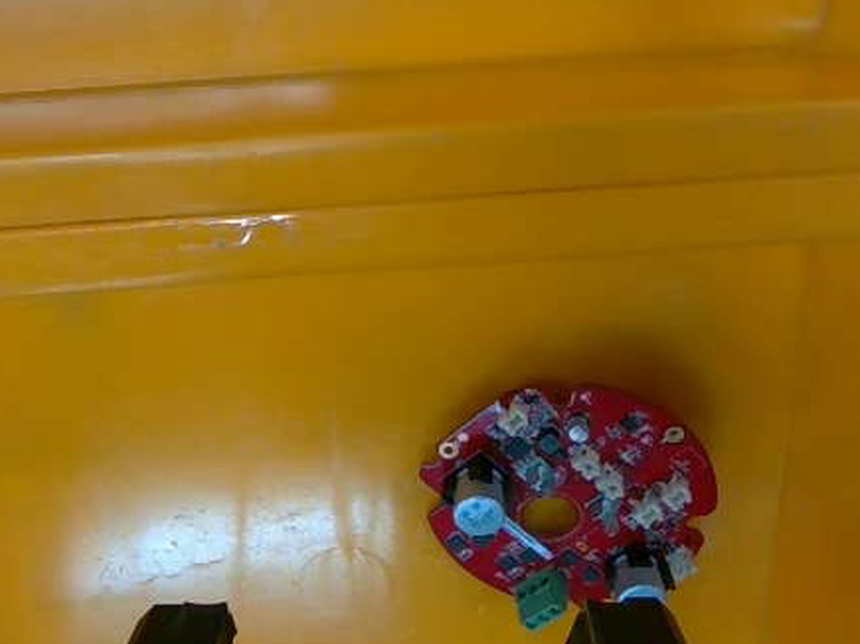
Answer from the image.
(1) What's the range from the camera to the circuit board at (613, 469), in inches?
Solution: Roughly 9.5 in
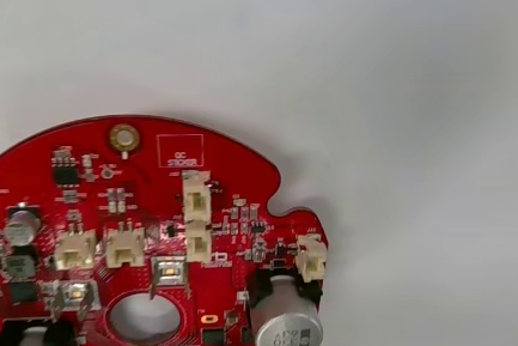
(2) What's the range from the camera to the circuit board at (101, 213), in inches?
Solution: Roughly 4.1 in
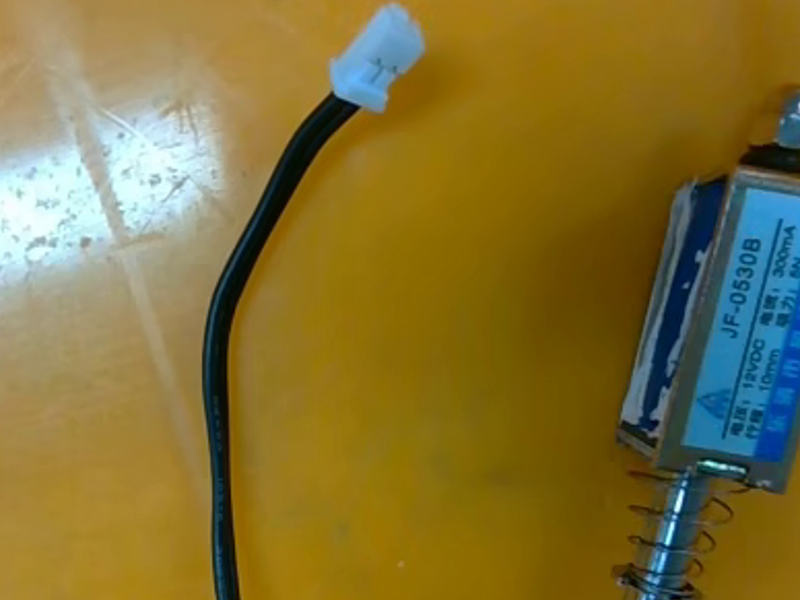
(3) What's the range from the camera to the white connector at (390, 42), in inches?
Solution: Roughly 3.3 in
